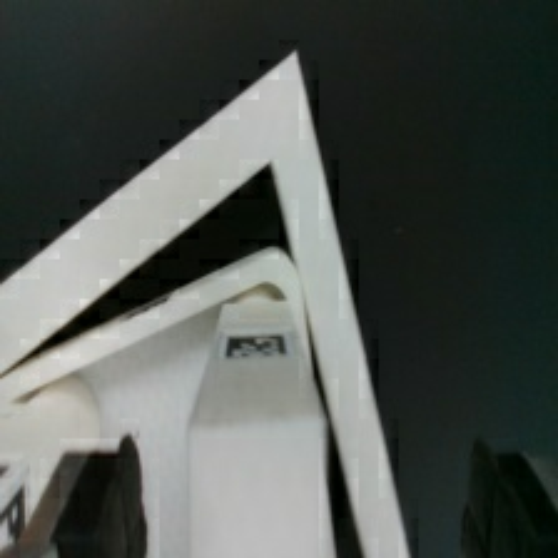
The spot at x=399, y=449 is at a depth of 22.4 cm.
Comparing the spot at x=28, y=337 with the spot at x=529, y=305, the object at greater depth is the spot at x=529, y=305.
The spot at x=526, y=240 is at a depth of 22.1 cm.
The distance between the lens and the spot at x=178, y=489 is 21.5 cm.
